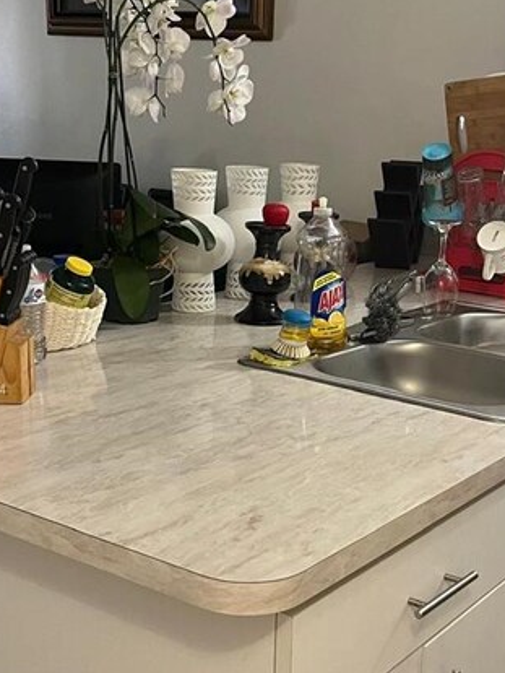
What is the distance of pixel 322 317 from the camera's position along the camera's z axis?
1859 mm

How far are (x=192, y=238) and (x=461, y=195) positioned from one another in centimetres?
67

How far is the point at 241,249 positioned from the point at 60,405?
32.3 inches

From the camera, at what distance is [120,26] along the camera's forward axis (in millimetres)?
2033

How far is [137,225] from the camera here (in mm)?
2030

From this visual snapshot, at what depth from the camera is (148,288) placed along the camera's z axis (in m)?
2.07

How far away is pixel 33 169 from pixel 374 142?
163cm

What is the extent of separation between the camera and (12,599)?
1.30m

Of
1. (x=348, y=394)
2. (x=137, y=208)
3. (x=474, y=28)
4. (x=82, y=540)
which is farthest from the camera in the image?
(x=474, y=28)

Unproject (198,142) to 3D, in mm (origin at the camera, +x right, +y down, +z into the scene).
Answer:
(-160, -585, 3355)

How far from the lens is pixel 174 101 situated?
11.1 ft

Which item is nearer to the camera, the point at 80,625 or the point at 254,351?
the point at 80,625

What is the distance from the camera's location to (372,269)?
107 inches

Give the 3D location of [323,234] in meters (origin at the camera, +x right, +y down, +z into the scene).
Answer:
(0.14, -0.19, 2.08)

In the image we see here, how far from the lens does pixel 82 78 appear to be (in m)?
3.62

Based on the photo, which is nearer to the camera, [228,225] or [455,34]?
[228,225]

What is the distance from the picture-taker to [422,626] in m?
1.28

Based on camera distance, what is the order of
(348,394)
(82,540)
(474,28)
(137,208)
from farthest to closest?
(474,28) → (137,208) → (348,394) → (82,540)

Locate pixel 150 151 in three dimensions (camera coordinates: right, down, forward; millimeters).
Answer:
(-317, -574, 3473)

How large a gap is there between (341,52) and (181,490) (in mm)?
2017

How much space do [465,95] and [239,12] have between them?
37.9 inches

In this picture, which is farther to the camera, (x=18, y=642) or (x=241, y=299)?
(x=241, y=299)

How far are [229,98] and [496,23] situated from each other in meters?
0.99
